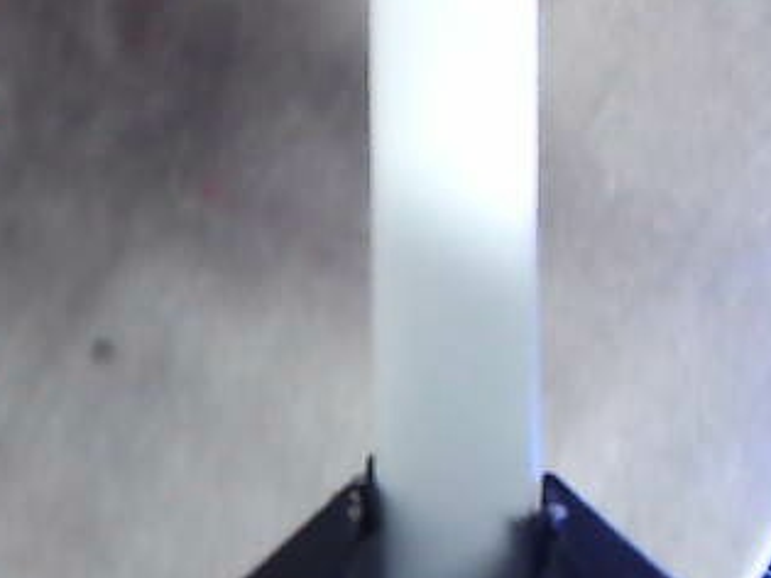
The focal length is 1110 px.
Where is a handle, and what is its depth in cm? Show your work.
Position in the image: (456, 140)
Endpoints: (373, 200), (537, 198)
Size in the image = √((537 - 373)² + (200 - 198)²) = 164 px
Real size ≈ 1.7 cm
Distance = focal length · real size / size in the image = 1110 · 1.7 / 164 = 11.5 cm
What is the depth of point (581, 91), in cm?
24.1
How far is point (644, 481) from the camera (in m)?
0.24
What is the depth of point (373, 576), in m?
0.12
